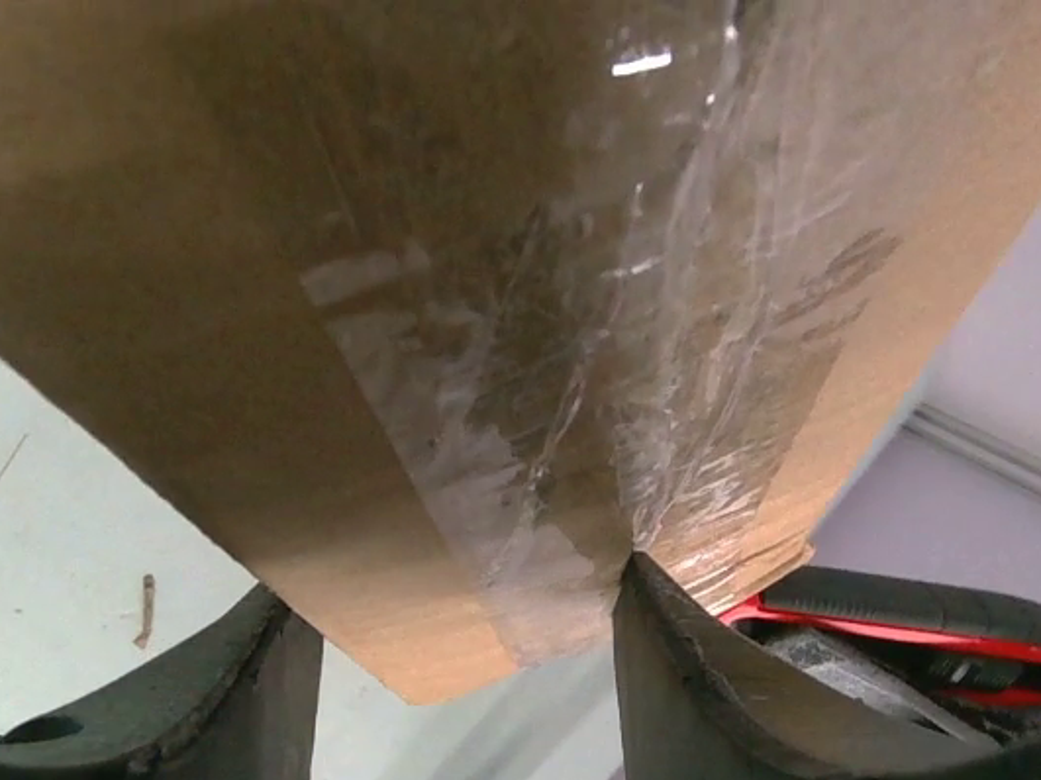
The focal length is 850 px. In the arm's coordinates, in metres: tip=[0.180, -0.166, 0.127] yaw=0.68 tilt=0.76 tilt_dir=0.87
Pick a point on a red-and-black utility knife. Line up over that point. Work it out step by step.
Red-and-black utility knife: at (985, 647)
Where the gripper would land: (472, 572)
Offset right in the picture ≈ 0.113 m
Offset up in the picture ≈ -0.063 m
Picture right, in the arm's axes = (cos(yaw), sin(yaw)) = (cos(0.68), sin(0.68)) = (0.778, 0.629)
Picture up, in the arm's axes = (-sin(yaw), cos(yaw)) = (-0.629, 0.778)
Move = offset right × picture right + offset up × picture up = 0.113 × (0.778, 0.629) + (-0.063) × (-0.629, 0.778) = (0.128, 0.022) m
Goal = tip + move = (0.180, -0.166) + (0.128, 0.022) = (0.308, -0.144) m
Length of the move = √(0.128² + 0.022²) = 0.130 m
Lined up before moving (within 0.02 m)? 0.130 ≥ 0.02, so no
